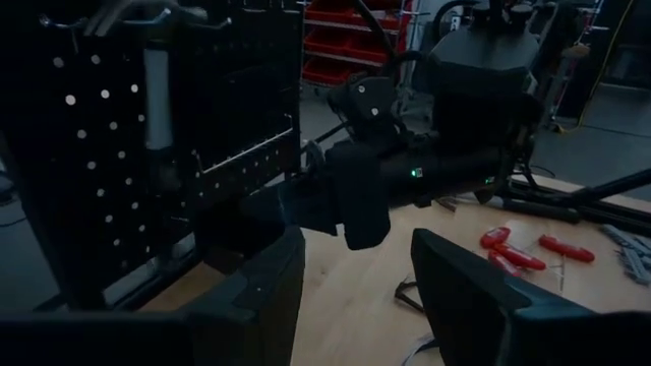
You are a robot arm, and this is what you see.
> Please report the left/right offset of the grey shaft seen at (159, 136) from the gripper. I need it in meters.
Estimate: 0.210 meters to the left.
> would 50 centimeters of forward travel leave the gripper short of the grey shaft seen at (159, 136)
No
